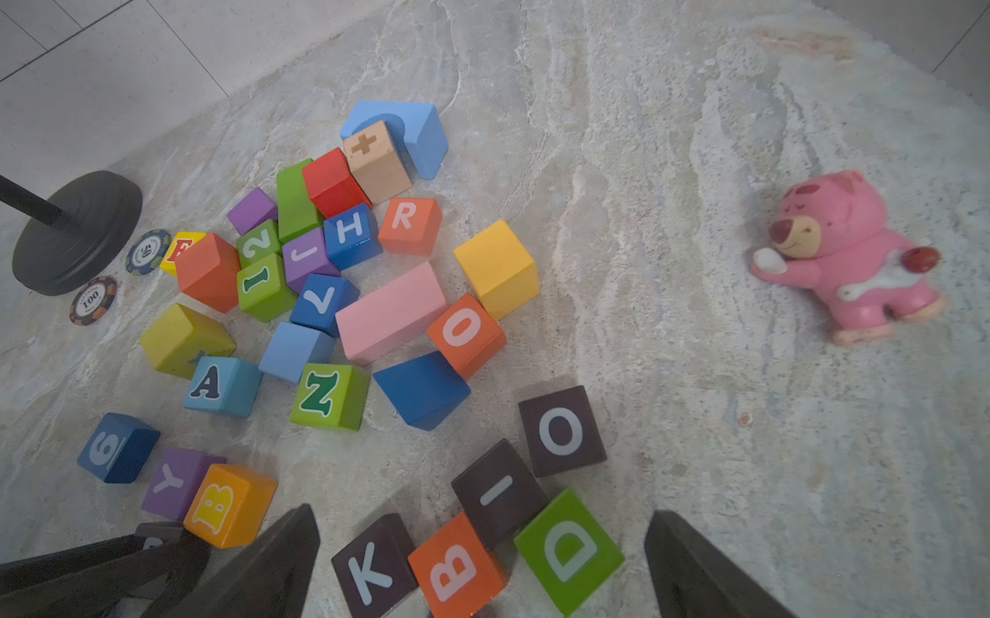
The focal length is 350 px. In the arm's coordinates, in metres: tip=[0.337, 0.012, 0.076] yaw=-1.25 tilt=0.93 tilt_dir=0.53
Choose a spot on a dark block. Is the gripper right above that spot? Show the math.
Dark block: at (500, 494)
Where the gripper would land: (514, 519)
Gap right in the picture: about -0.006 m
Gap up in the picture: about 0.008 m
Picture right, in the arm's axes = (cos(yaw), sin(yaw)) = (cos(-1.25), sin(-1.25)) = (0.315, -0.949)
Picture up, in the arm's axes = (-sin(yaw), cos(yaw)) = (0.949, 0.315)
Move = gap right * picture right + gap up * picture up = -0.006 * (0.315, -0.949) + 0.008 * (0.949, 0.315) = (0.006, 0.008) m
Goal = tip + move = (0.337, 0.012) + (0.006, 0.008) = (0.343, 0.020) m
Distance to move = sqrt(0.006^2 + 0.008^2) = 0.010 m
Lined up (within 0.02 m)? 0.010 < 0.02, so yes
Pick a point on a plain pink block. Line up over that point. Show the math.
Plain pink block: at (379, 323)
Where the gripper would land: (514, 519)
Gap right in the picture: about -0.070 m
Gap up in the picture: about 0.088 m
Picture right, in the arm's axes = (cos(yaw), sin(yaw)) = (cos(-1.25), sin(-1.25)) = (0.315, -0.949)
Picture up, in the arm's axes = (-sin(yaw), cos(yaw)) = (0.949, 0.315)
Move = gap right * picture right + gap up * picture up = -0.070 * (0.315, -0.949) + 0.088 * (0.949, 0.315) = (0.061, 0.094) m
Goal = tip + move = (0.337, 0.012) + (0.061, 0.094) = (0.398, 0.106) m
Distance to move = sqrt(0.061^2 + 0.094^2) = 0.112 m
Lined up before moving (within 0.02 m)? 0.112 >= 0.02, so no
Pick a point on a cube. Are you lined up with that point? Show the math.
Cube: at (115, 453)
Where the gripper would land: (514, 519)
Gap right in the picture: about -0.231 m
Gap up in the picture: about 0.027 m
Picture right, in the arm's axes = (cos(yaw), sin(yaw)) = (cos(-1.25), sin(-1.25)) = (0.315, -0.949)
Picture up, in the arm's axes = (-sin(yaw), cos(yaw)) = (0.949, 0.315)
Move = gap right * picture right + gap up * picture up = -0.231 * (0.315, -0.949) + 0.027 * (0.949, 0.315) = (-0.047, 0.228) m
Goal = tip + move = (0.337, 0.012) + (-0.047, 0.228) = (0.290, 0.240) m
Distance to move = sqrt((-0.047)^2 + 0.228^2) = 0.233 m
Lined up (within 0.02 m)? 0.233 >= 0.02, so no
